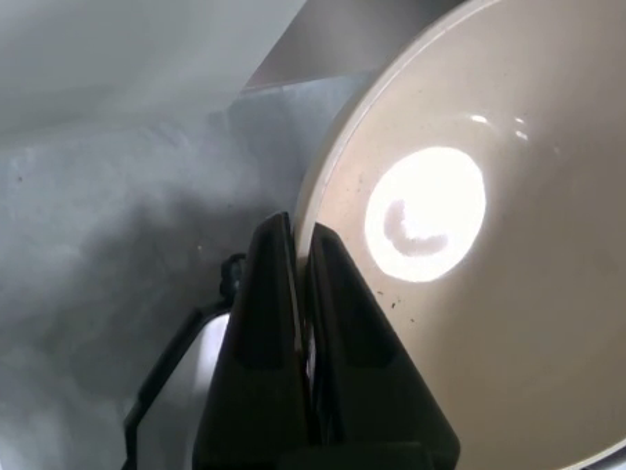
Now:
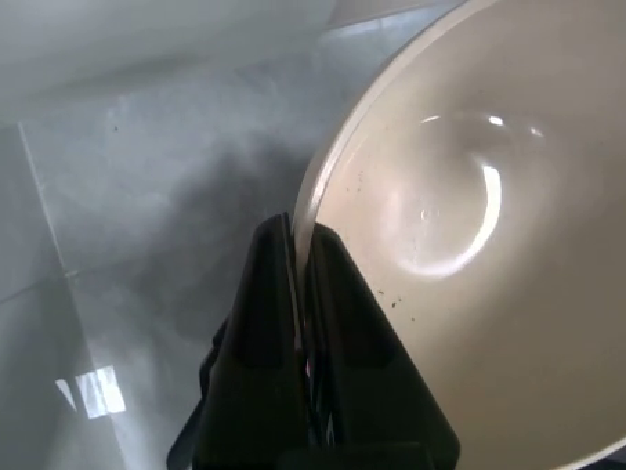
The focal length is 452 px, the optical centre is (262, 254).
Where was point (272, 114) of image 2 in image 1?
[186, 167]
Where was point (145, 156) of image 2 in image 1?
[53, 207]
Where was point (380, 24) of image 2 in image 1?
[281, 90]
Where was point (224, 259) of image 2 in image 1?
[139, 310]
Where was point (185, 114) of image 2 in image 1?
[97, 165]
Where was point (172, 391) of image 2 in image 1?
[82, 458]
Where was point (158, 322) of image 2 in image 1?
[66, 383]
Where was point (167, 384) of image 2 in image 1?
[77, 450]
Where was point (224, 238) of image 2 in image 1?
[139, 289]
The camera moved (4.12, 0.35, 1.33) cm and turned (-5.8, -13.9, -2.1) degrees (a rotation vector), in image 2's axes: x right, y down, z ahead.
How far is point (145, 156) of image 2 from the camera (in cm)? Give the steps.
Same point in image 1: (53, 207)
Lens distortion: small
Without the rotation = (53, 207) rotated by (5.8, 13.9, 2.1) degrees = (175, 160)
Parallax in x = 175 - 145 = 30 px
Pixels from centre = 175 - 262 = -87 px
Depth = (focal length * move right - pixels from centre * move ahead) / parallax = (452 * 4.12 - (-87) * 1.33) / 30 = (1862.24 - (-115.71)) / 30 = 1977.95 / 30 = 65.9 cm
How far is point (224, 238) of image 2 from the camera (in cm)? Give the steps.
Same point in image 1: (139, 289)
Lens distortion: small
Without the rotation = (139, 289) rotated by (5.8, 13.9, 2.1) degrees = (251, 240)
Parallax in x = 251 - 224 = 27 px
Pixels from centre = 251 - 262 = -11 px
Depth = (focal length * move right - pixels from centre * move ahead) / parallax = (452 * 4.12 - (-11) * 1.33) / 27 = (1862.24 - (-14.63)) / 27 = 1876.87 / 27 = 69.5 cm
